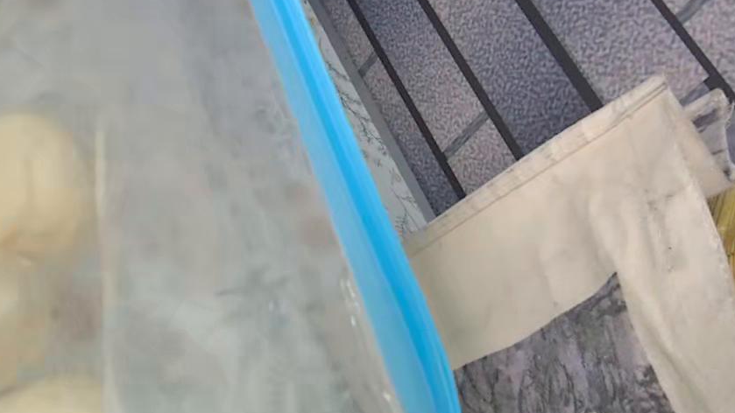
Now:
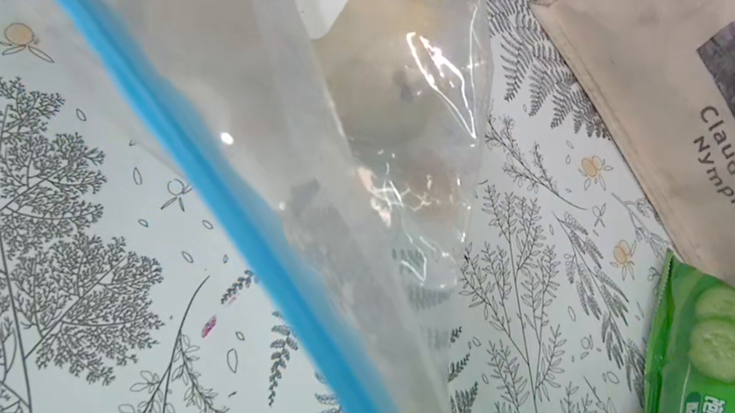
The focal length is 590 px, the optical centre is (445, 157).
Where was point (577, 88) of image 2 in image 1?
[346, 398]
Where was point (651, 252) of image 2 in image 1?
out of view
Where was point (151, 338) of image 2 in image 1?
out of view
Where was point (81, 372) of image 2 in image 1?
out of view
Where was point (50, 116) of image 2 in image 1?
out of view
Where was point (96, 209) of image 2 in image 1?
out of view
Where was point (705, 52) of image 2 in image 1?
hidden
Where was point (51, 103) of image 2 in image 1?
out of view
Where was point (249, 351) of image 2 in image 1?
out of view
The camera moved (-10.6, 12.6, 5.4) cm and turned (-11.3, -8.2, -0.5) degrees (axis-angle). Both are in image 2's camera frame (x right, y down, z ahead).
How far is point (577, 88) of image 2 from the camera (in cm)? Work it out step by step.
Match in image 1: (346, 398)
Lens distortion: small, but non-square pixels can throw off triangulation
Estimated depth ≈ 42.9 cm
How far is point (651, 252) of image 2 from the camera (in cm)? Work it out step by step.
Match in image 1: out of view, so can't triangulate
Estimated depth ≈ 39.6 cm
